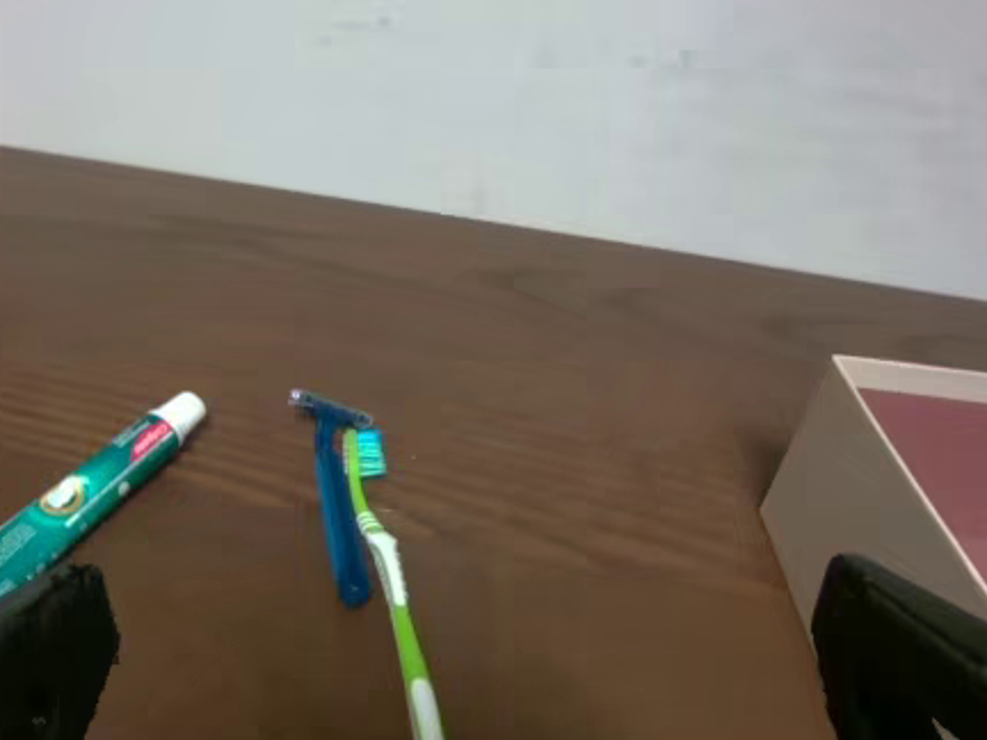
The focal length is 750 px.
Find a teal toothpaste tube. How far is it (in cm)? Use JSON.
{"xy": [33, 540], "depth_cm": 28.2}
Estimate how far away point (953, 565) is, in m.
0.21
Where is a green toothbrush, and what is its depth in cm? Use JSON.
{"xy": [362, 439], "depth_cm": 35.7}
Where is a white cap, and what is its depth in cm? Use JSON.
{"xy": [183, 409], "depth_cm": 34.6}
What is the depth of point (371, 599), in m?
0.29
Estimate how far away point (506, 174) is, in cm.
59.6
